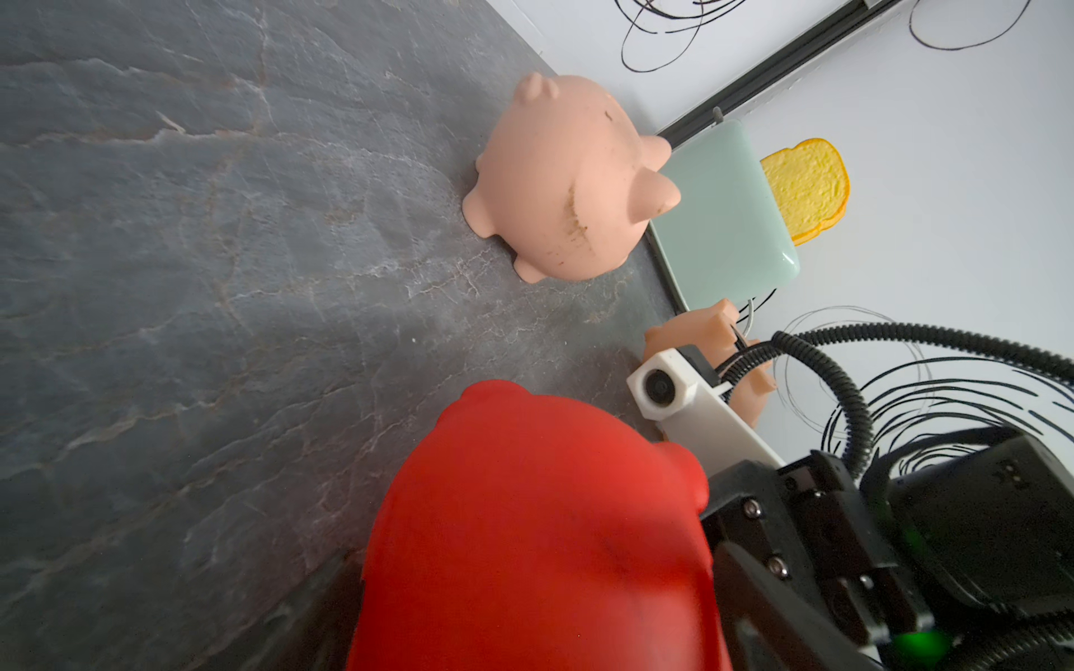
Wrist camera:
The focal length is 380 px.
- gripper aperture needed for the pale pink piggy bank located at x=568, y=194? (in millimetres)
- 105 mm.
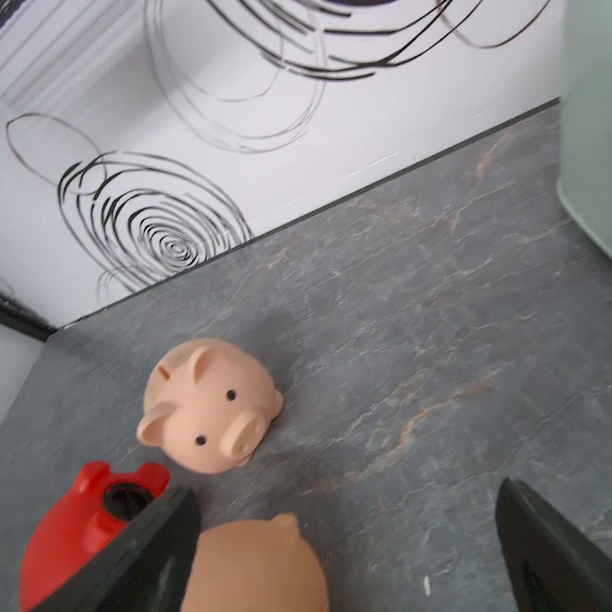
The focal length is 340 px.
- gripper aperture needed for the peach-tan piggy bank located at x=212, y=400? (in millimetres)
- 106 mm.
